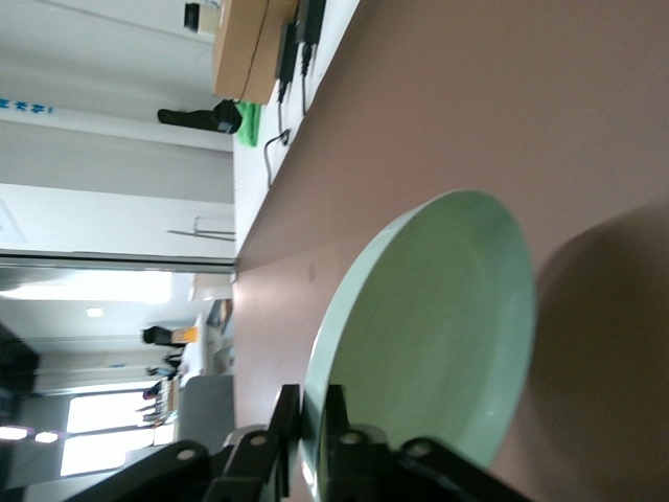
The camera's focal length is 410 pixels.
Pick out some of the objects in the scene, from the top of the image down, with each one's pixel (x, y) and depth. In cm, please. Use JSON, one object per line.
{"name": "black power adapter", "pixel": [313, 28], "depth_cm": 70.2}
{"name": "cardboard box", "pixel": [246, 52], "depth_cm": 101.1}
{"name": "black power adapter", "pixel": [286, 61], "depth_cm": 90.6}
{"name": "green cloth", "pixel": [247, 134], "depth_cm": 138.2}

